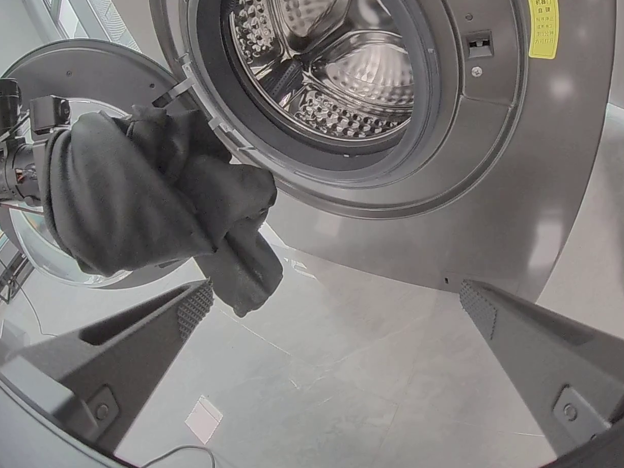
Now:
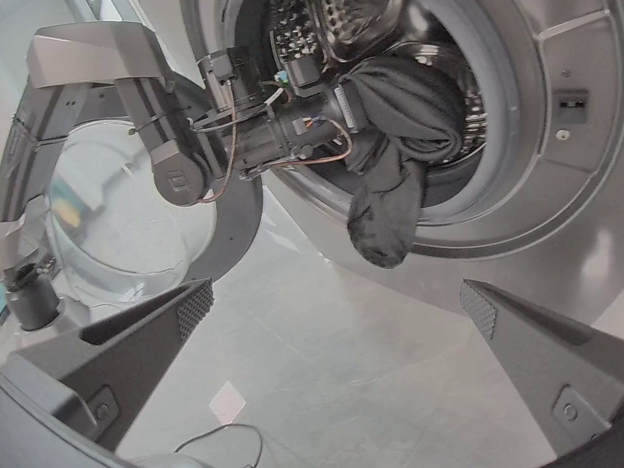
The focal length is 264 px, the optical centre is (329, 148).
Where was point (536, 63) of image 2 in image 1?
[444, 12]
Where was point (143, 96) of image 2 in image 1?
moved
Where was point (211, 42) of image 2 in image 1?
[174, 24]
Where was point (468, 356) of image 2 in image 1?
[433, 325]
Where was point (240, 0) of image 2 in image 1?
out of view
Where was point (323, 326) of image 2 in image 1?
[289, 311]
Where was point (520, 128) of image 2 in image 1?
[440, 71]
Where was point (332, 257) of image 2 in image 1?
[294, 243]
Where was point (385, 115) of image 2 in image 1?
moved
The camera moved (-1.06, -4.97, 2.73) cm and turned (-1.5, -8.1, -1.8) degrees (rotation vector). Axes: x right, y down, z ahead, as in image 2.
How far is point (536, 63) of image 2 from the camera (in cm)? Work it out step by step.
In image 1: (444, 12)
Lens distortion: too large to triangulate
Estimated depth ~ 12.4 cm
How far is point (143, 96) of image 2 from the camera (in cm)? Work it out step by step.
In image 1: it moved, so can't triangulate
Estimated depth ~ 20.2 cm
